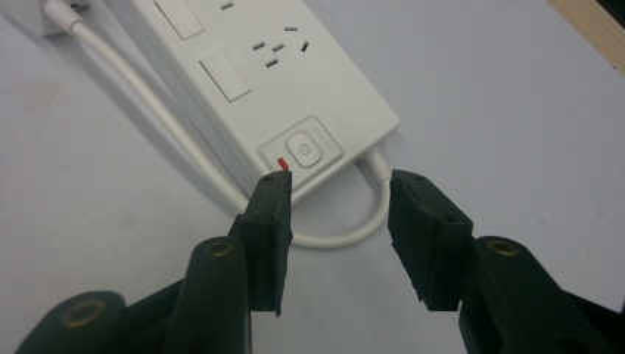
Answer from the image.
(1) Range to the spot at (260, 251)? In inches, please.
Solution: 2.9 in.
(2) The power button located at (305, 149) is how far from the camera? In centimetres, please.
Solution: 16.5 cm.
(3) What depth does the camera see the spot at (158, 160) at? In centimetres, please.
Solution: 17.6 cm.
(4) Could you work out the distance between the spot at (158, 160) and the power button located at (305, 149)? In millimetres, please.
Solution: 82 mm.
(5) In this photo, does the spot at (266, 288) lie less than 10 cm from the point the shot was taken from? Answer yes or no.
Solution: Yes.
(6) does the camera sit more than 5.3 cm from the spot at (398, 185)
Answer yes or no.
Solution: Yes.
